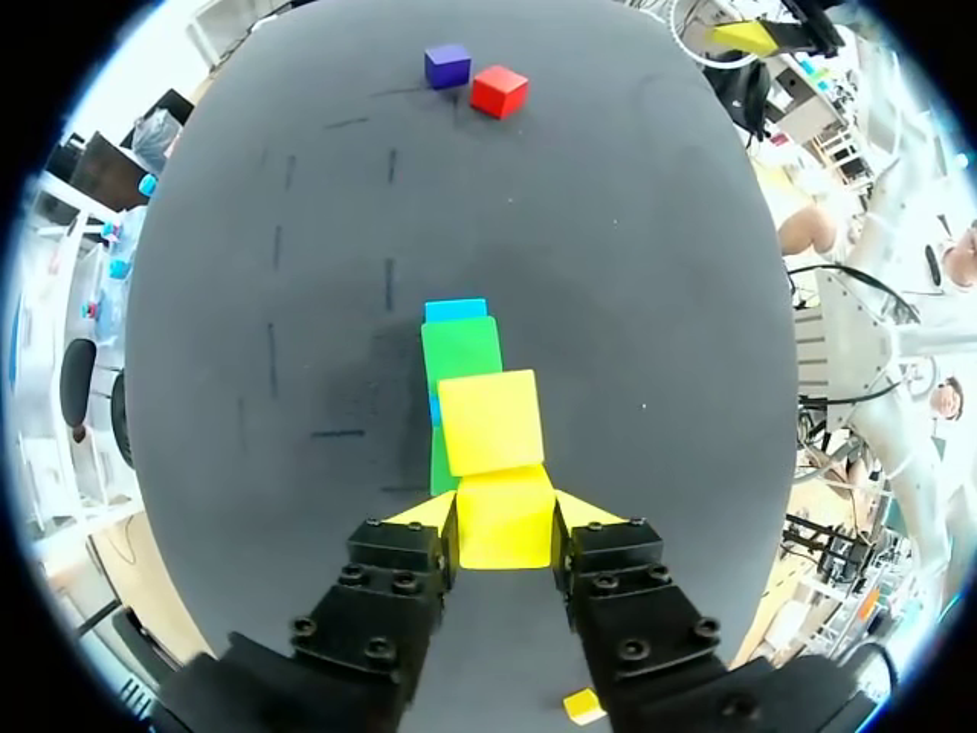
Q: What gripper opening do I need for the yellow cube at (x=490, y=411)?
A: about 1.2 inches
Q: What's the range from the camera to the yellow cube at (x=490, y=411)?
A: about 3.8 inches
